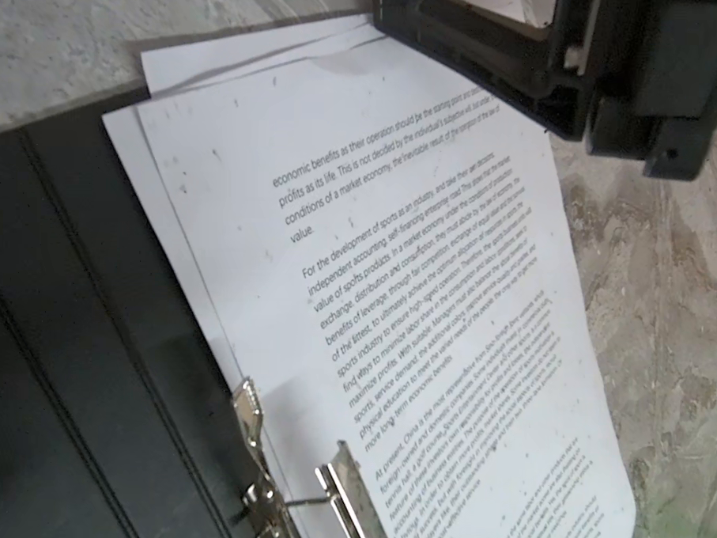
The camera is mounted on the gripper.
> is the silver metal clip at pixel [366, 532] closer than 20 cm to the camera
yes
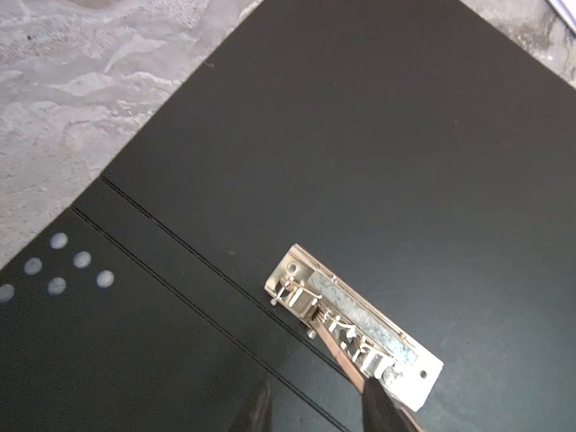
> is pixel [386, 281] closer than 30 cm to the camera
yes
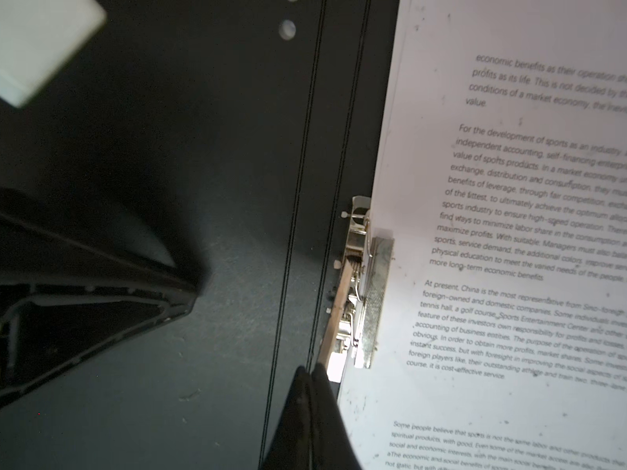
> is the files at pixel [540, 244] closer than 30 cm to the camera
yes
